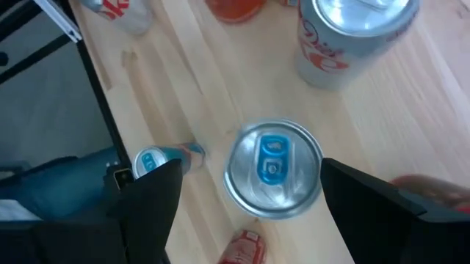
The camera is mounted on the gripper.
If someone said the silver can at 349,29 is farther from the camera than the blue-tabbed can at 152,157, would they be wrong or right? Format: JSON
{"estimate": "wrong"}
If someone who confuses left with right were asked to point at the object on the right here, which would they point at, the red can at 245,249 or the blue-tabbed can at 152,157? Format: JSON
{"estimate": "the blue-tabbed can"}
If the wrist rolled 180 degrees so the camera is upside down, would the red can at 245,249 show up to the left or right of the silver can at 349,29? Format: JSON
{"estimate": "right"}
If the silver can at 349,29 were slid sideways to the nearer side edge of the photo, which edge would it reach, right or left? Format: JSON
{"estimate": "right"}
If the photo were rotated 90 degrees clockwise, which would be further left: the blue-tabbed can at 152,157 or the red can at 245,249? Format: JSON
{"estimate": "the red can"}
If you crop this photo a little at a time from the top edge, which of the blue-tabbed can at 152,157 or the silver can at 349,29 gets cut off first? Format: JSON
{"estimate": "the silver can"}
